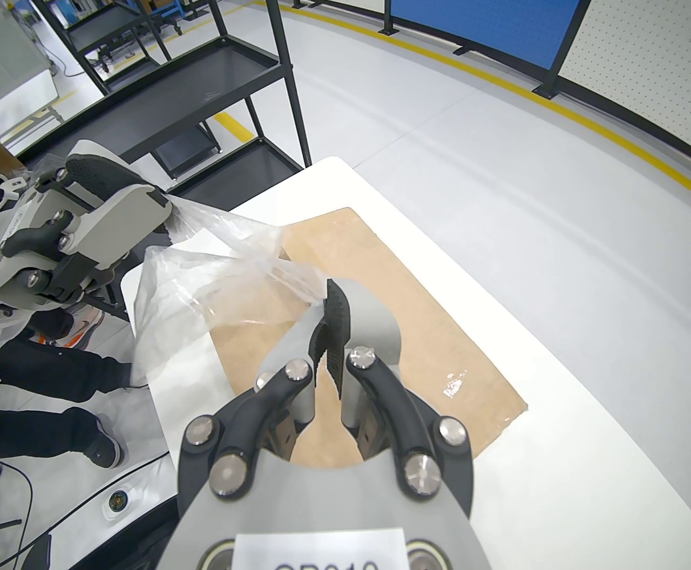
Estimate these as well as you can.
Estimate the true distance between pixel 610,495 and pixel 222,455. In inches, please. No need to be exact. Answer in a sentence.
The Euclidean distance from pixel 610,495 to pixel 222,455 measures 21 inches.
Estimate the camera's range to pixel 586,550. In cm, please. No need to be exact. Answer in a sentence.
Pixel 586,550 has a depth from the camera of 30 centimeters.
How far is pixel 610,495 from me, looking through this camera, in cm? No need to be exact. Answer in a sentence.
Pixel 610,495 lies at roughly 32 centimeters from the camera.
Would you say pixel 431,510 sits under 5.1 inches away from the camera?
yes
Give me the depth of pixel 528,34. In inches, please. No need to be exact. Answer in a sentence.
In camera coordinates, pixel 528,34 has a depth of 55 inches.
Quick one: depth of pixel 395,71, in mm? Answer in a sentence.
The depth of pixel 395,71 is 1812 millimeters.
